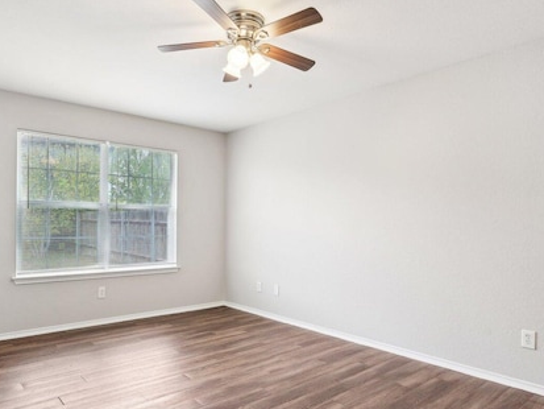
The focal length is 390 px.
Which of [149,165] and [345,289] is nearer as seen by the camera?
[345,289]

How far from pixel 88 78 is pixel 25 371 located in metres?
2.50

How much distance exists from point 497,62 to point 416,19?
90cm

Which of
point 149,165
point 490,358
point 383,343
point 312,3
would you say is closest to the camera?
point 312,3

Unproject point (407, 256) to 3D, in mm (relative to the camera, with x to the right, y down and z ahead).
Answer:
(1189, 469, 3485)

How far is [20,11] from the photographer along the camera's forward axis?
2.37m

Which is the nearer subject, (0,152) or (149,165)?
(0,152)

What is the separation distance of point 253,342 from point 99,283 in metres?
1.90

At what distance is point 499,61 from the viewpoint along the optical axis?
3.04 m

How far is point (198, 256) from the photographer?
16.8ft

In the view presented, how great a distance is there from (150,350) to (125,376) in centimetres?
59

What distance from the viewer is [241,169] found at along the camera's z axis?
5.24 metres

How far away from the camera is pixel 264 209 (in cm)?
491

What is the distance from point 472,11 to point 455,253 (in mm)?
1740

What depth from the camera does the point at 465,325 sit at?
3107mm

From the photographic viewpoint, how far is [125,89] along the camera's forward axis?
3.71m

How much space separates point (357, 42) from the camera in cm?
288

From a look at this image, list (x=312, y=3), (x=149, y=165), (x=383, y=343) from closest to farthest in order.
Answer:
1. (x=312, y=3)
2. (x=383, y=343)
3. (x=149, y=165)

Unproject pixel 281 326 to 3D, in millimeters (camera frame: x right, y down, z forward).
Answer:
(93, 1385, 4316)

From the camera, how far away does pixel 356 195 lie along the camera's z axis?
3922 millimetres

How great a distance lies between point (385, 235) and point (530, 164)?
1240 millimetres

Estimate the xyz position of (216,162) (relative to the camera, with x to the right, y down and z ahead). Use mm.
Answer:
(-787, -567, 5398)

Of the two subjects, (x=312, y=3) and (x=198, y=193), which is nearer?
(x=312, y=3)
